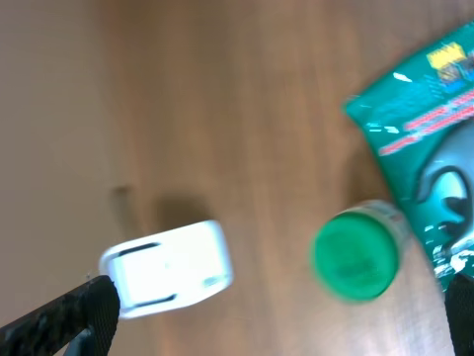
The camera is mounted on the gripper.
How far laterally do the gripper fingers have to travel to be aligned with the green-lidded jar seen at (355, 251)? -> 2.0 in right
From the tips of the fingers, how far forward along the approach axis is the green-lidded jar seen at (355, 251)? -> 4.5 in
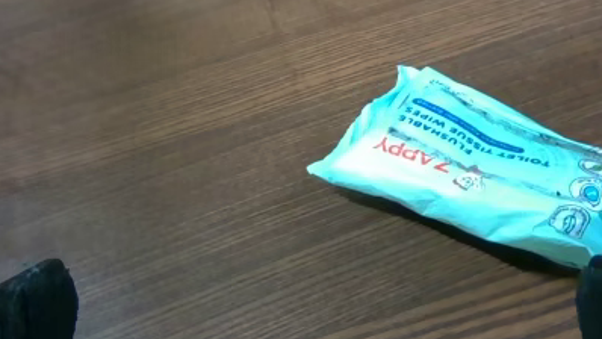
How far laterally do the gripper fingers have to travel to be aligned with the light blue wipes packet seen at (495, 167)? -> 2.5 in right
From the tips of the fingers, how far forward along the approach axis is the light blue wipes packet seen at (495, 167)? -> 3.5 in
